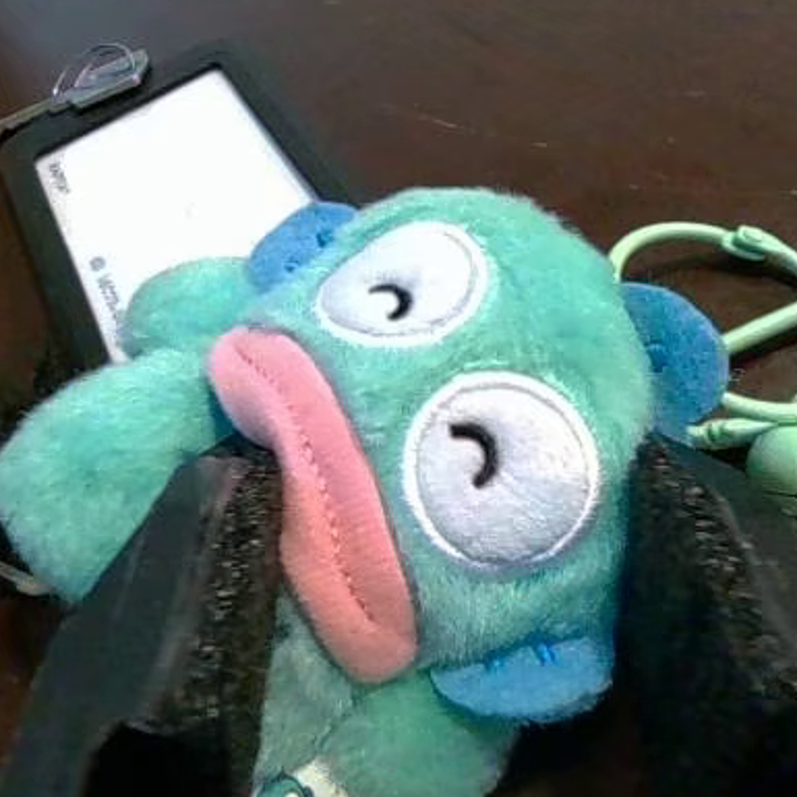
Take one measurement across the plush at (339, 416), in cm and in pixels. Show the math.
Real span ≈ 7.8 cm
Opposite edges: (183, 267), (609, 673)
Apparent span = sqrt((609 - 183)^2 + (673 - 267)^2) = 588 px
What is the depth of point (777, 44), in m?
0.163
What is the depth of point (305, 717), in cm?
9.4
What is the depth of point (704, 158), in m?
0.150
